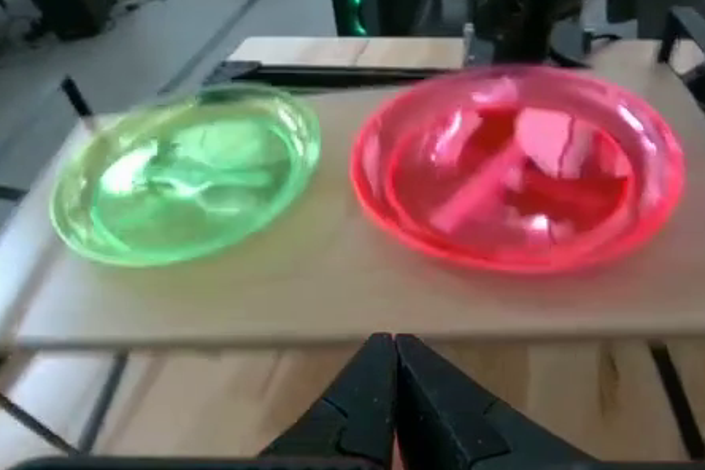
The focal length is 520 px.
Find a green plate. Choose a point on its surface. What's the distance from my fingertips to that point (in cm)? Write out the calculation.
Where the fingertips would meet: pixel (399, 357), depth: about 11.0 cm
Green plate: pixel (194, 170), depth: about 29.9 cm
Forward = object depth - fingertip depth = 29.9 - 11.0 = 18.9 cm
Right of the fingertips: about -10.1 cm
Down from the fingertips: about -7.6 cm
Total distance = sqrt(forward^2 + right^2 + down^2) = sqrt(18.9^2 + (-10.1)^2 + (-7.6)^2) = 22.7 cm
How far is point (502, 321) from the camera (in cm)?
21.1
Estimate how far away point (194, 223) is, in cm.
26.7
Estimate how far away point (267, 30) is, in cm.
275.1
